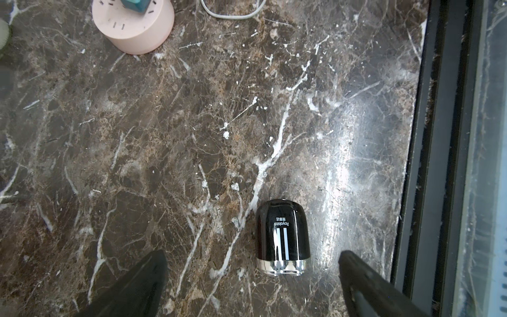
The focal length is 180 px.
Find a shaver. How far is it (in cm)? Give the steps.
Location: (284, 254)
Opposite edges: (256, 238), (308, 236)
Span in the image = sqrt((308 - 256)^2 + (238 - 236)^2) = 52 px
Real span: about 5.3 cm
Distance from the camera = focal length * real span / span in the image = 180 * 5.3 / 52 = 18.3 cm
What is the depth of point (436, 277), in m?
0.190
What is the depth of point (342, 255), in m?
0.094
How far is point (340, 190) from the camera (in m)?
0.210
